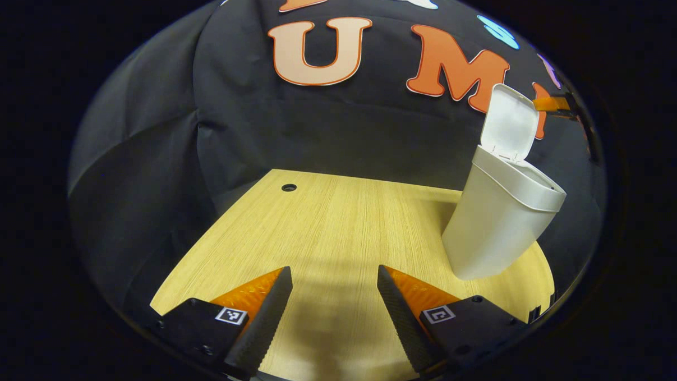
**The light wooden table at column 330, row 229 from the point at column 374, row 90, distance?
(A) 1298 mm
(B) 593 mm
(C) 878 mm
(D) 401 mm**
D

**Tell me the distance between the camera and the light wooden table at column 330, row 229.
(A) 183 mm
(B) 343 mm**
B

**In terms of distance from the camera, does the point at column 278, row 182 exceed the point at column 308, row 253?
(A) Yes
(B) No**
A

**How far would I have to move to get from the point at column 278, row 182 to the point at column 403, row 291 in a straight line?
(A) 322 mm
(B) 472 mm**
B

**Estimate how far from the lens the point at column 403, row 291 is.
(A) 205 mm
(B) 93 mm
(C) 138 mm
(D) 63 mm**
B

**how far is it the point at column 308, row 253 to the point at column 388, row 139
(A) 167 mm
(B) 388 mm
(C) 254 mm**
B

